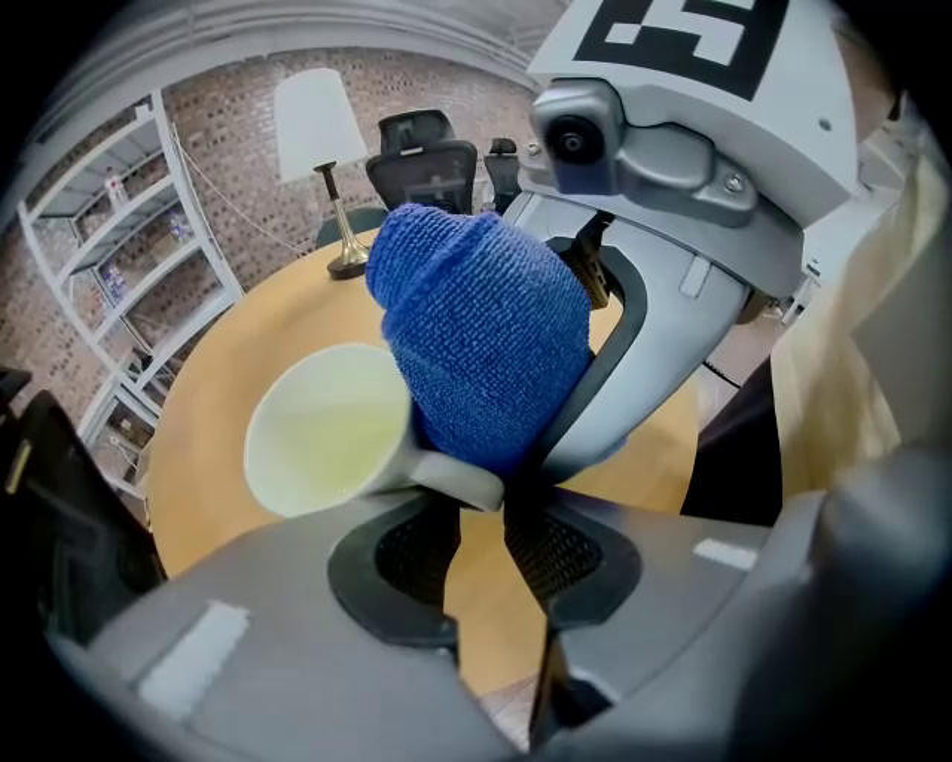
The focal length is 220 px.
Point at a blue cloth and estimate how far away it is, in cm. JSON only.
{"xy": [487, 313], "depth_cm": 6.8}
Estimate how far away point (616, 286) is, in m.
0.085
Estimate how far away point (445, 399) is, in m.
0.080
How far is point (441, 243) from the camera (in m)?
0.065
